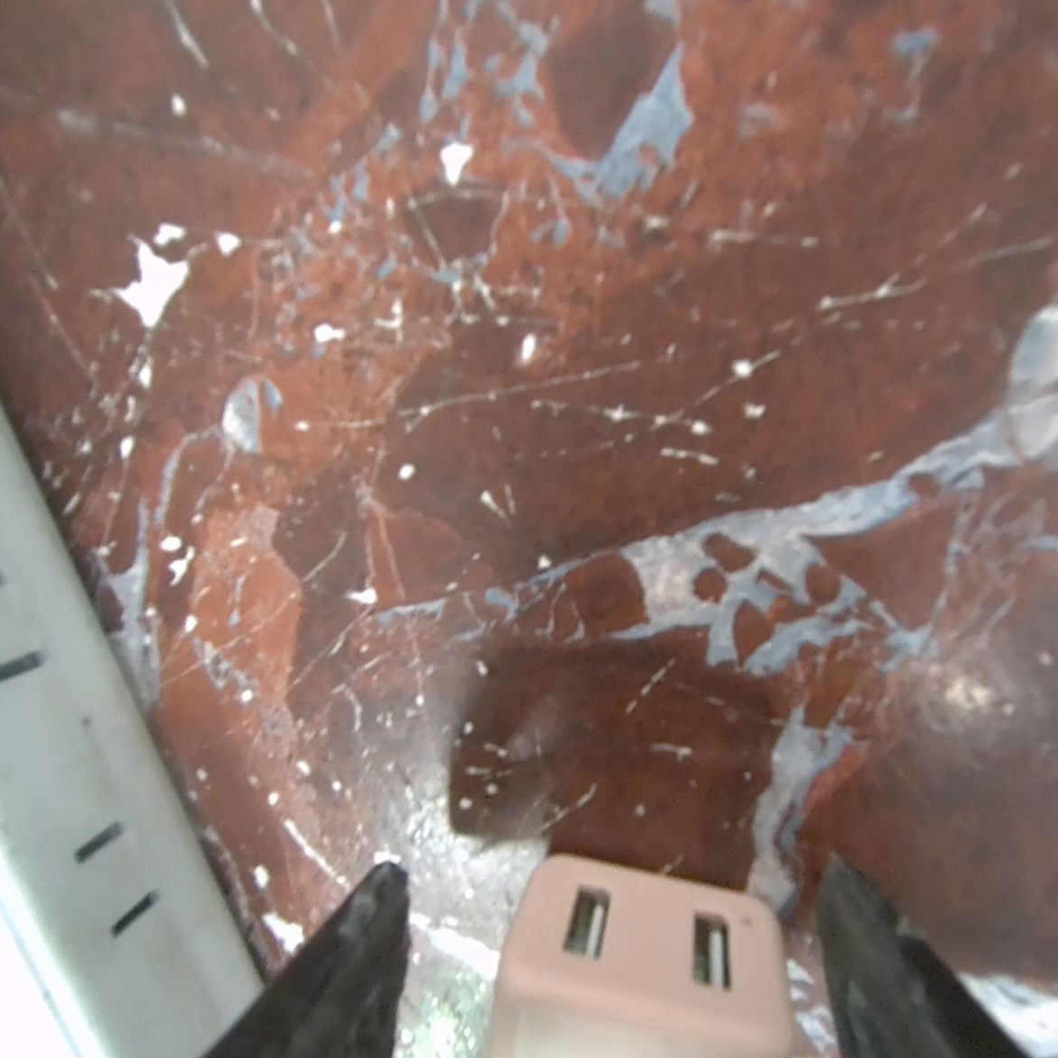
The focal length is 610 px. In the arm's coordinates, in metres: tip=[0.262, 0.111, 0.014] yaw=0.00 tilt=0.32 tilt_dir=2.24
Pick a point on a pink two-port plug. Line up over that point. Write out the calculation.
Pink two-port plug: at (637, 964)
Going straight down, the gripper lands at: (597, 892)
Gap right in the image ≈ 0.008 m
Gap up in the image ≈ 0.000 m
Image right, in the arm's axes = (cos(yaw), sin(yaw)) = (cos(0.00), sin(0.00)) = (1.000, 0.000)
Image up, in the arm's axes = (-sin(yaw), cos(yaw)) = (0.000, 1.000)
Move = gap right × image right + gap up × image up = 0.008 × (1.000, 0.000) + 0.000 × (0.000, 1.000) = (0.008, 0.000) m
Goal = tip + move = (0.262, 0.111) + (0.008, 0.000) = (0.270, 0.111) m
Length of the move = √(0.008² + 0.000²) = 0.008 m
Lined up before the move (within 0.02 m)? 0.008 < 0.02, so yes
